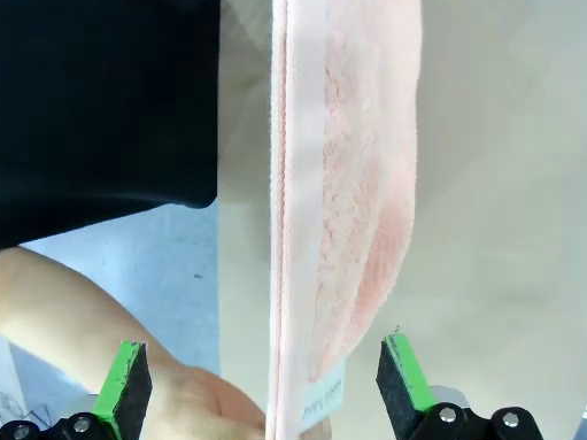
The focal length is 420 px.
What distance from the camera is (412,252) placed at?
1.731ft

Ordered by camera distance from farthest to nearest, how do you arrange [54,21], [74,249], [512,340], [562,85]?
[74,249], [512,340], [562,85], [54,21]

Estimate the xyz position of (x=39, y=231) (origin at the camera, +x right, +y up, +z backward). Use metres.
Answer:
(-0.291, -0.011, -0.417)

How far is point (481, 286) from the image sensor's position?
49.7 centimetres

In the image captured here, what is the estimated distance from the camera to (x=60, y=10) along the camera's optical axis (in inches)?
13.49

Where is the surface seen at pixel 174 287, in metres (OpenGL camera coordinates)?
(-0.558, -0.317, -1.879)

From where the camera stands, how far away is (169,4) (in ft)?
1.585

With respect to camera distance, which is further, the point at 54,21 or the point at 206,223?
the point at 206,223

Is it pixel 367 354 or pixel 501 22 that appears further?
pixel 367 354

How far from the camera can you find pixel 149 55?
1.541 feet

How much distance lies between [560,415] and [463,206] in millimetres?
344

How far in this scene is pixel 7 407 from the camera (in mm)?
2982

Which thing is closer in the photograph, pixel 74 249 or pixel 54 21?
pixel 54 21

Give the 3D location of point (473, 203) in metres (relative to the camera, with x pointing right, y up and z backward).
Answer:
(0.225, 0.021, -0.486)

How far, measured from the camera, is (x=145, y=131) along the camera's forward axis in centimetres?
49.5

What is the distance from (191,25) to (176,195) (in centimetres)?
24.9

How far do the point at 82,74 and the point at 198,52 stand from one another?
20.3 centimetres

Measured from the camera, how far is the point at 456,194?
0.494m

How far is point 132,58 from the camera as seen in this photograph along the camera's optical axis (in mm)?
444

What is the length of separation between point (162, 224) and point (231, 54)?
54.21 inches

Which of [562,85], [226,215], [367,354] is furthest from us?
[226,215]

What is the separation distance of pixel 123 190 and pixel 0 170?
17.6 cm

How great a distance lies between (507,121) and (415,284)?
241mm
